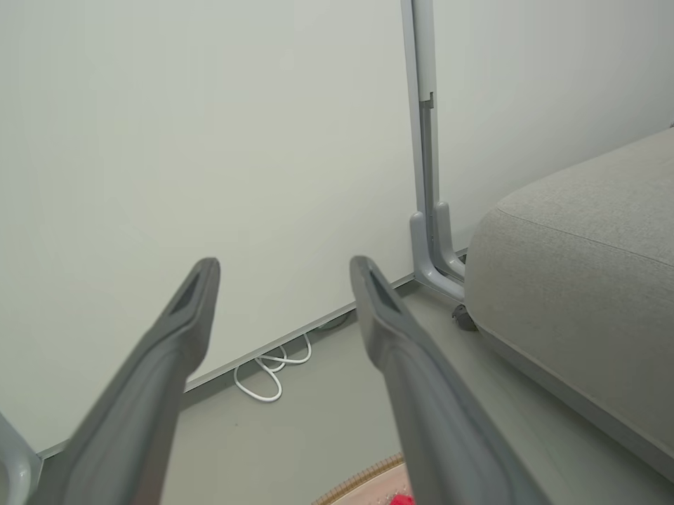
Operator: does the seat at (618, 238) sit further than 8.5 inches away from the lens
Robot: yes
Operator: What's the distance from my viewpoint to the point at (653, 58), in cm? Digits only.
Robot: 112.9
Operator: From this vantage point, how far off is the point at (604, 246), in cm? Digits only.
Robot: 45.2
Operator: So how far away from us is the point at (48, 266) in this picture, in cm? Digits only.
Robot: 49.5
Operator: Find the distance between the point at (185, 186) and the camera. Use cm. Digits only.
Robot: 56.5
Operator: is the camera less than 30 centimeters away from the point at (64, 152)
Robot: no
